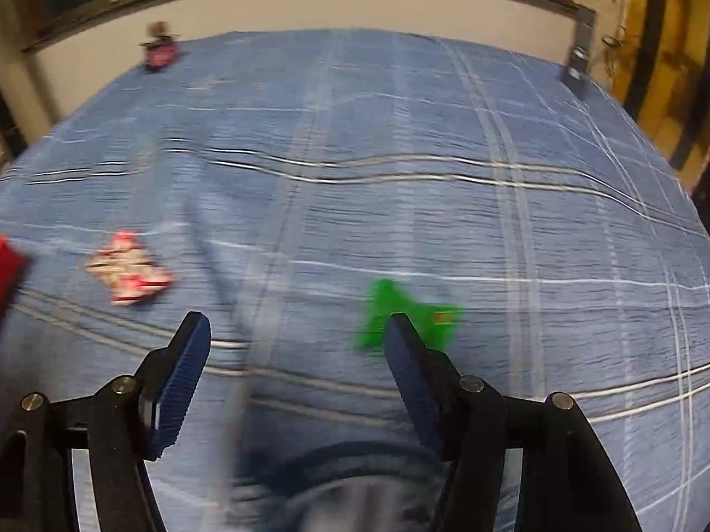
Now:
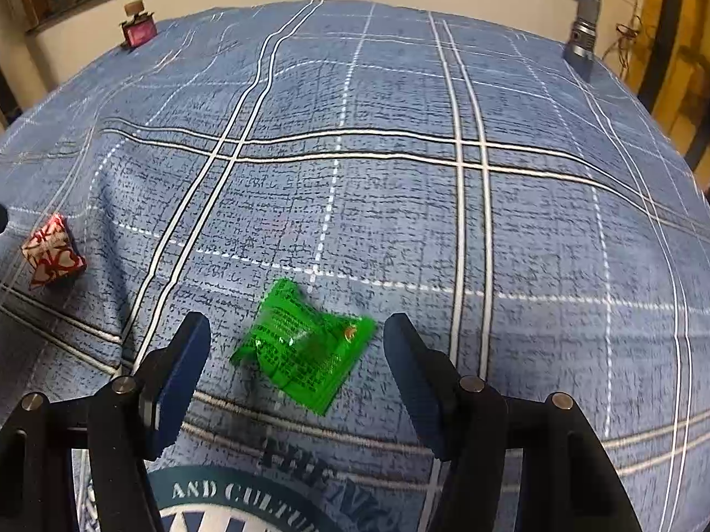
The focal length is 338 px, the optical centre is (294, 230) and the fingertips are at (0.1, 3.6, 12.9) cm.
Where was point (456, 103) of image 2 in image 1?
[489, 132]
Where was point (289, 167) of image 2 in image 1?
[363, 187]
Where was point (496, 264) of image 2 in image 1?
[535, 258]
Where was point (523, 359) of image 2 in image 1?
[563, 327]
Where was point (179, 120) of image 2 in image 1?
[247, 143]
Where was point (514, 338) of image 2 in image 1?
[554, 312]
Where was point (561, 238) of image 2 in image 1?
[578, 236]
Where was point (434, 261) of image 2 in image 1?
[491, 258]
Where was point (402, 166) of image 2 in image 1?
[457, 185]
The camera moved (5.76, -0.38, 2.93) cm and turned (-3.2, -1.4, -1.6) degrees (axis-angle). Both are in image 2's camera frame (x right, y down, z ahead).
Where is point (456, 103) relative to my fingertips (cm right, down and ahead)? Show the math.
Same point in image 1: (489, 132)
Lens distortion: too large to triangulate
Depth: about 18.6 cm
Right of the camera: about 10.3 cm
Down from the camera: about -8.1 cm
Offset = (right, down, depth) - fingertips = (10.3, -8.1, 18.6) - (0.1, 3.6, 12.9) = (10.2, -11.7, 5.7) cm
Would closing now pinch that exact spot? no
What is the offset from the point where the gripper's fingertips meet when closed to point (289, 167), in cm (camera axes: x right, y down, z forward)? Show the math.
Same point in image 1: (363, 187)
Lens distortion: small
With the camera's turn undone = (363, 187) rotated by (3.2, 1.4, 1.6) degrees = (374, 169)
Shift in x = 374 - 289 = 85 px
Pixels from centre = 374 - 294 = 80 px
Depth = (focal length * move right - pixels from centre * move ahead) / shift = (338 * 5.76 - 80 * 2.93) / 85 = (1946.88 - 234.4) / 85 = 1712.48 / 85 = 20.1 cm
Right of the camera = (x - centre x) * depth / focal length = (289 - 294) * 20.1 / 338 = -0.3 cm
Down from the camera = (y - centre y) * depth / focal length = (167 - 230) * 20.1 / 338 = -3.7 cm
Offset = (right, down, depth) - fingertips = (-0.3, -3.7, 20.1) - (0.1, 3.6, 12.9) = (-0.4, -7.3, 7.2) cm
Would closing now pinch that exact spot? no
